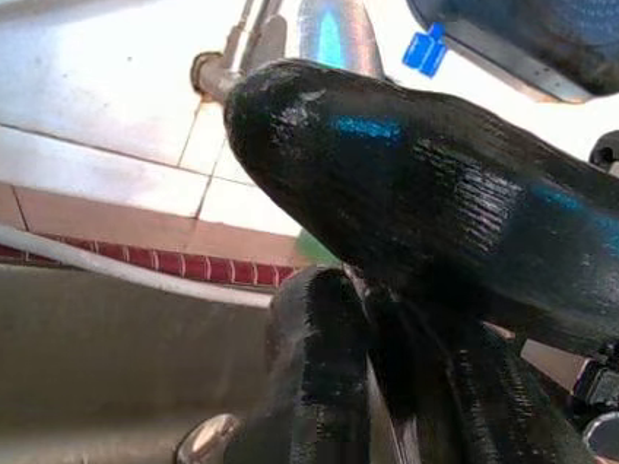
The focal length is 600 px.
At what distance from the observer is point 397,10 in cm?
50.5

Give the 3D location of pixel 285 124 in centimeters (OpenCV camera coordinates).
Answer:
(-0.3, -1.2, 6.8)

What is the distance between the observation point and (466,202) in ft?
0.211

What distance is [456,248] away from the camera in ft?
0.217

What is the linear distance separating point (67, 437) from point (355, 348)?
1.258 feet

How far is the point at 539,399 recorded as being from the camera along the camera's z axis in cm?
6.3

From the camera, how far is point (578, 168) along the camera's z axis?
7.2 cm

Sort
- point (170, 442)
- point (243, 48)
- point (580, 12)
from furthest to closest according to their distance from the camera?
point (580, 12) > point (170, 442) > point (243, 48)

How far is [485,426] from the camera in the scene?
5.9 centimetres

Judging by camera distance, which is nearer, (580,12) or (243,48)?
(243,48)

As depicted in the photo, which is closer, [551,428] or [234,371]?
[551,428]

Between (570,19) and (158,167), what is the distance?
1.211ft

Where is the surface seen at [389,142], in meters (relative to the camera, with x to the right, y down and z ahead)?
(0.009, -0.010, 0.066)

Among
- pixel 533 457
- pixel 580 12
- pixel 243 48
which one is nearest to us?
pixel 533 457

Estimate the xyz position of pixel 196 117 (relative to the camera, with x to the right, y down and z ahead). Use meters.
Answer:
(-0.083, -0.084, 0.445)

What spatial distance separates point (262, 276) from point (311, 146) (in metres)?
0.380

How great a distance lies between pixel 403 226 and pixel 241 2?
15.37 inches

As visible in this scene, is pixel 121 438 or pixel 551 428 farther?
pixel 121 438

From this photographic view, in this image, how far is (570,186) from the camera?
0.220 ft

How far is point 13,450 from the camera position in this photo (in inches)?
14.53

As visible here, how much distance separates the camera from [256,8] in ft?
1.319

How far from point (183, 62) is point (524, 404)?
1.310ft

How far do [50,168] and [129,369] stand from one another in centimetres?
14.5
